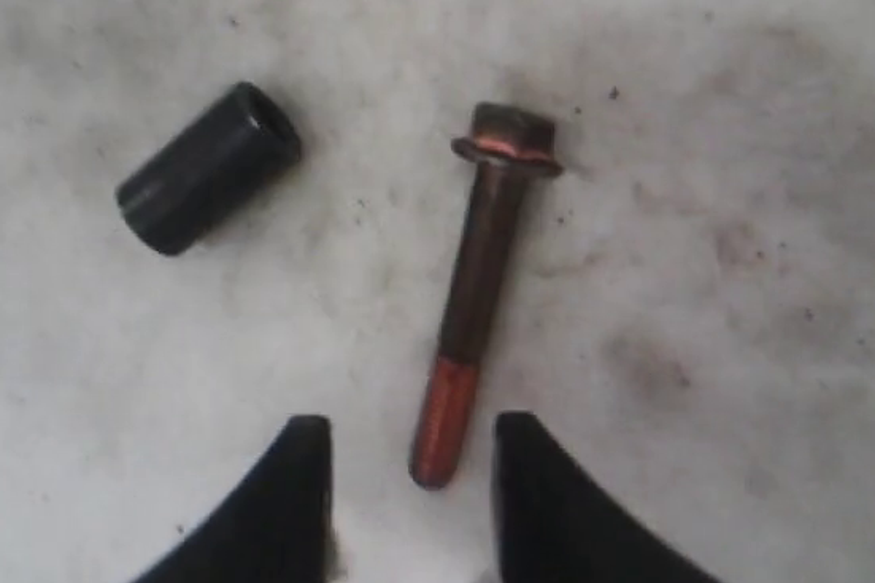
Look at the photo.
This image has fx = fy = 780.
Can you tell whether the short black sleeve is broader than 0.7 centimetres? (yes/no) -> Yes.
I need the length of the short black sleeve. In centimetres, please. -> 3.7 centimetres.
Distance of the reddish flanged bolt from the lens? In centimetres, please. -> 14.3 centimetres.
